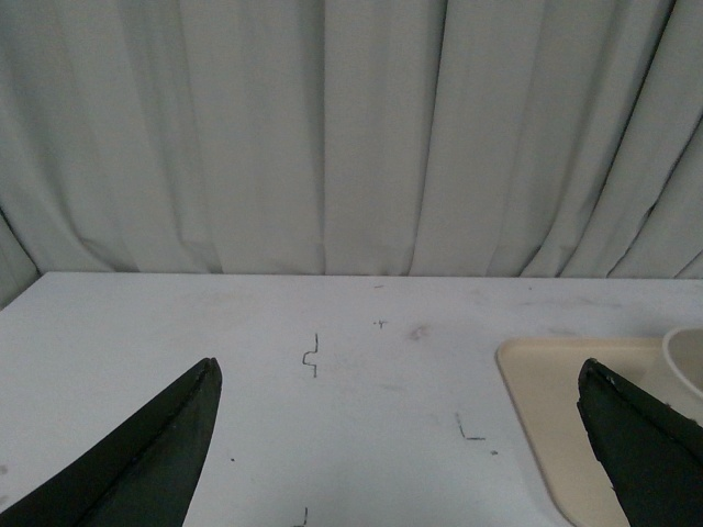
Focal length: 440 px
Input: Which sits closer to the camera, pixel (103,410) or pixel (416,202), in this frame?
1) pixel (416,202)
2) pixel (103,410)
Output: 2
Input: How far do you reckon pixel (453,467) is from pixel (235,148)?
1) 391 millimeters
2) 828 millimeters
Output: 1
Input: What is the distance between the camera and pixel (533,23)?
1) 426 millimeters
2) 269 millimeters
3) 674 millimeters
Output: 1
